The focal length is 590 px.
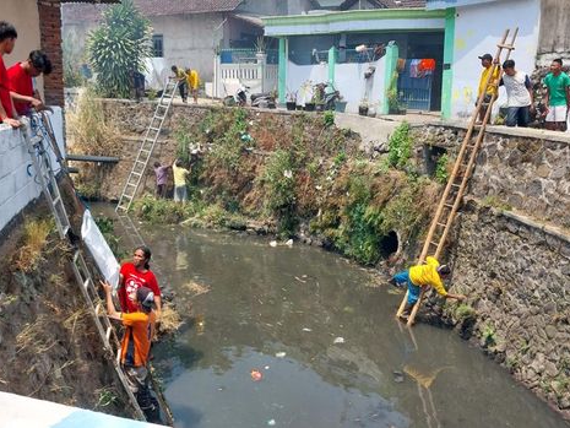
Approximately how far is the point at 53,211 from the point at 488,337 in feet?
22.7

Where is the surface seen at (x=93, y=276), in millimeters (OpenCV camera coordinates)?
(-2348, 768, 7299)

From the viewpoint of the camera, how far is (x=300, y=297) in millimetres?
11910

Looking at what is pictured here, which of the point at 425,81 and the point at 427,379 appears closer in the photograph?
the point at 427,379

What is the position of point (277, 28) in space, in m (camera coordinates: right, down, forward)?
(-0.27, -6.91, 22.04)

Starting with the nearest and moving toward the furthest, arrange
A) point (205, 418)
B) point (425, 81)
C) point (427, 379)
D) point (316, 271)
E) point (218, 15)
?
point (205, 418) → point (427, 379) → point (316, 271) → point (425, 81) → point (218, 15)

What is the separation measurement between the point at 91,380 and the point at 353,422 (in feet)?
11.9

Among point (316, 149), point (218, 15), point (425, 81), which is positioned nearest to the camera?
point (316, 149)

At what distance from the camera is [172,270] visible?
1336 cm

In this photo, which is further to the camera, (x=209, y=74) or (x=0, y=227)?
(x=209, y=74)

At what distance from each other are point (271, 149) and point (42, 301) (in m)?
12.1

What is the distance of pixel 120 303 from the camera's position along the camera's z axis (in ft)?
21.4

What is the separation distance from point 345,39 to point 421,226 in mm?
10800

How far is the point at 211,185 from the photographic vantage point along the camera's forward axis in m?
18.0

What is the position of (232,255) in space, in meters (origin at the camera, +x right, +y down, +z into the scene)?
(-1.29, 1.03, 14.54)

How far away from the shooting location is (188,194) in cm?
1840

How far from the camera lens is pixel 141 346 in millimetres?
6026

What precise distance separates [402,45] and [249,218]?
8.02 metres

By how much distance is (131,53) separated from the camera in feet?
77.9

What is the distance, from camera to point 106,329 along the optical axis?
6.27 meters

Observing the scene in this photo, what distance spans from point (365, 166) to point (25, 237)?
934cm

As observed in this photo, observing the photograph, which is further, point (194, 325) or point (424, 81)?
point (424, 81)

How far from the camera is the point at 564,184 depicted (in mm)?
8445
